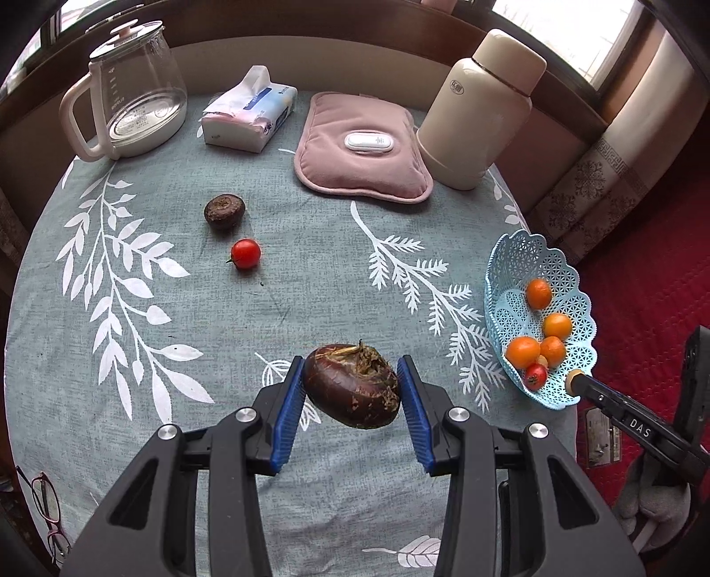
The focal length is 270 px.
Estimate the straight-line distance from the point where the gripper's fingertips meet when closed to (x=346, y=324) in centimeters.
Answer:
11.7

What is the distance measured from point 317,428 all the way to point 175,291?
0.591ft

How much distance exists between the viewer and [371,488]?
190 millimetres

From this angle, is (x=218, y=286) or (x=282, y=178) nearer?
(x=218, y=286)

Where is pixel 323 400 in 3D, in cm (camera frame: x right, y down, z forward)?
(-1.1, 4.2, 10.0)

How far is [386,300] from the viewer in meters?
0.266

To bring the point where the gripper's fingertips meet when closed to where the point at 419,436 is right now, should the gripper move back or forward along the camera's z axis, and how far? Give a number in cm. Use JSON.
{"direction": "back", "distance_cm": 5.3}

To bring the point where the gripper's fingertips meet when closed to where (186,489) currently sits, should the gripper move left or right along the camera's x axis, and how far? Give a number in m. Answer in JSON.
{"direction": "left", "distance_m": 0.048}

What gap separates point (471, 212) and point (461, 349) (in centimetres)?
20.0

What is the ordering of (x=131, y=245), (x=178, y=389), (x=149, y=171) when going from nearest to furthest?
(x=178, y=389) → (x=131, y=245) → (x=149, y=171)

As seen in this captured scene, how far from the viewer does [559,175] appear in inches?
26.55

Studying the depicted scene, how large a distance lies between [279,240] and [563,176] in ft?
3.138

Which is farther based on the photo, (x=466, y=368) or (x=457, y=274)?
(x=457, y=274)

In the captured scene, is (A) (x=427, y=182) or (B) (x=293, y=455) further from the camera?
(A) (x=427, y=182)

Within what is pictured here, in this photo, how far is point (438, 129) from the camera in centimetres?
31.4

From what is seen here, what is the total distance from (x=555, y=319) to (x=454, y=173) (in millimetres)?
245

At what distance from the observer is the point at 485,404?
0.807 feet

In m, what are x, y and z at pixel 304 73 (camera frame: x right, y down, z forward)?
(-0.089, -0.409, 0.380)

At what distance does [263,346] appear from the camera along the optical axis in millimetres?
224

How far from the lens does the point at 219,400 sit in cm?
19.6

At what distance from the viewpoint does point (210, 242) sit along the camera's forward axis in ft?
0.817

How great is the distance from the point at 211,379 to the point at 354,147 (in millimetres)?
297

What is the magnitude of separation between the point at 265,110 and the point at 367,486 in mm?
428

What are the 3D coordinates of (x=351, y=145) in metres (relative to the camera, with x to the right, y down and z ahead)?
(-0.001, -0.183, 0.303)

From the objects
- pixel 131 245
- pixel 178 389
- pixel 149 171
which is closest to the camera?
pixel 178 389

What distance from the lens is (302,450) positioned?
195 mm

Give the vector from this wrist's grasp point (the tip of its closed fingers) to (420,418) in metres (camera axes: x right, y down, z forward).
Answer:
(0.022, 0.005, -0.051)
